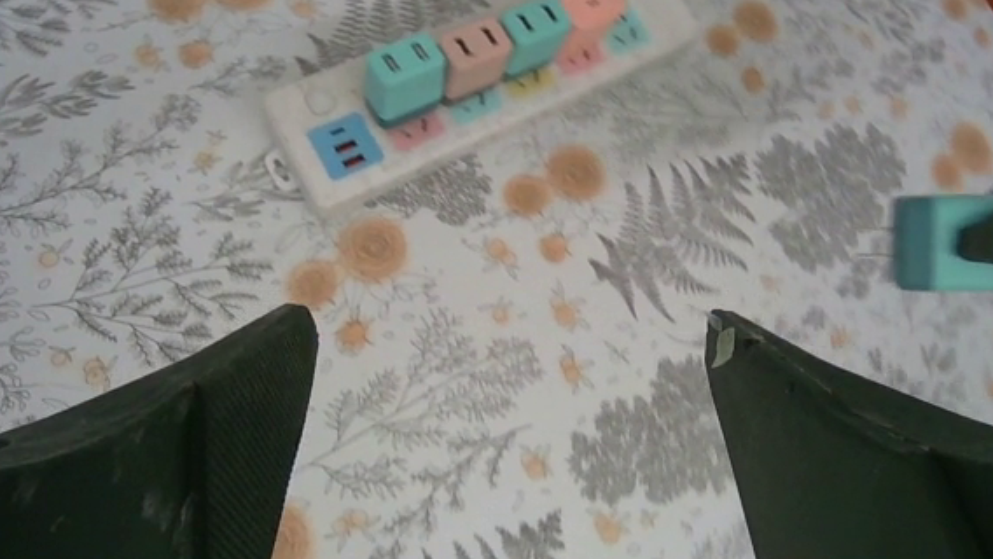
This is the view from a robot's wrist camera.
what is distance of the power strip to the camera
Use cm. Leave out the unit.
40.0
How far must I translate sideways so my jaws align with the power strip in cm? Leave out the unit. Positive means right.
-9.4
